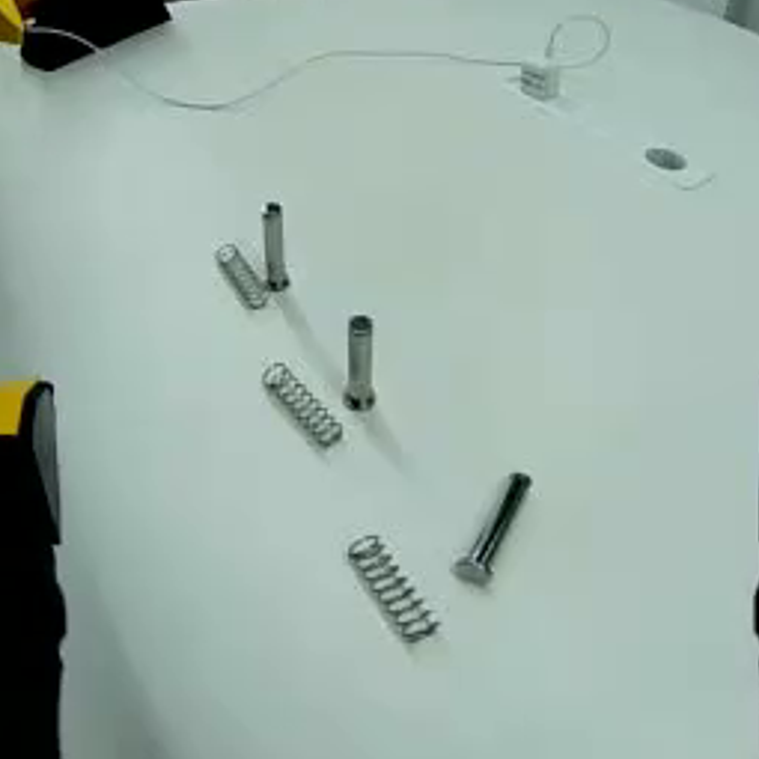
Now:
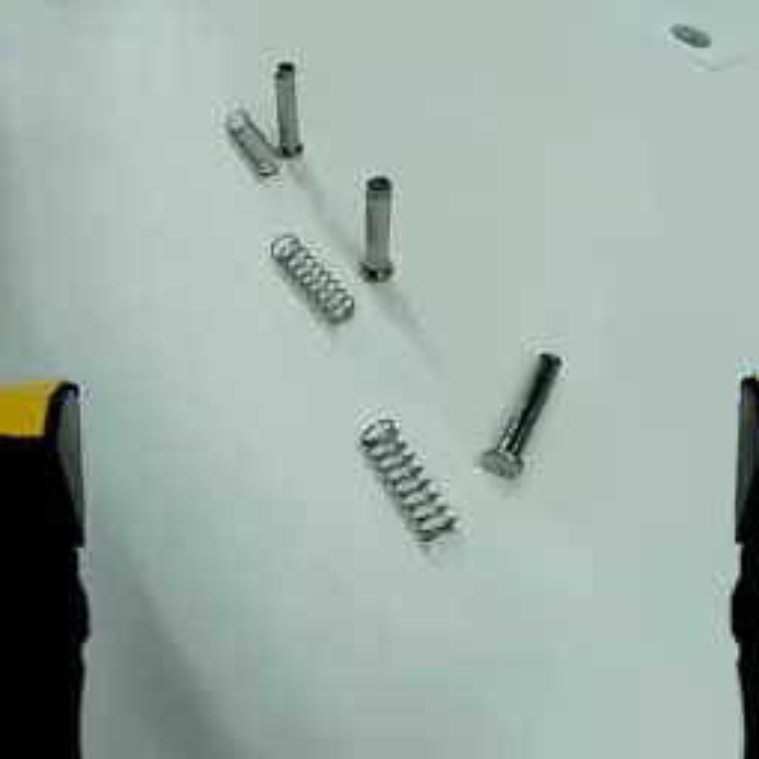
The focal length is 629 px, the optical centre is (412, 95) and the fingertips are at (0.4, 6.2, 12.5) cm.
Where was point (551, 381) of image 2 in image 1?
[521, 498]
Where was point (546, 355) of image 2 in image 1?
[516, 474]
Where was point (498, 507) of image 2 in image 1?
[473, 612]
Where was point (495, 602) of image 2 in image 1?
[473, 694]
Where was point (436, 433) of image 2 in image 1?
[417, 546]
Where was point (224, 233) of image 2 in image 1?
[216, 361]
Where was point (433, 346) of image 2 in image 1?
[414, 469]
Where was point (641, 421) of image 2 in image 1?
[608, 529]
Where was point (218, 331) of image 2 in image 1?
[212, 453]
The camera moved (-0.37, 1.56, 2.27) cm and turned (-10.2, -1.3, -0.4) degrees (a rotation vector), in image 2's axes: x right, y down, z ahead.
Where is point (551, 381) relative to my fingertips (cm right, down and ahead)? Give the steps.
Match in image 1: (521, 498)
Lens distortion: too large to triangulate
Estimated depth ≈ 24.4 cm
Right of the camera ≈ 5.9 cm
Down from the camera ≈ 12.2 cm
From the fingertips = (right, down, depth) − fingertips = (5.9, 12.2, 24.4) − (0.4, 6.2, 12.5) = (5.5, 6.0, 11.9) cm
Between the fingers? no
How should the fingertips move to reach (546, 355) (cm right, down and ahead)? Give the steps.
Match in image 1: (516, 474)
Lens distortion: too large to triangulate
Estimated depth ≈ 25.2 cm
Right of the camera ≈ 5.8 cm
Down from the camera ≈ 11.3 cm
From the fingertips = (right, down, depth) − fingertips = (5.8, 11.3, 25.2) − (0.4, 6.2, 12.5) = (5.4, 5.1, 12.7) cm
Between the fingers? no
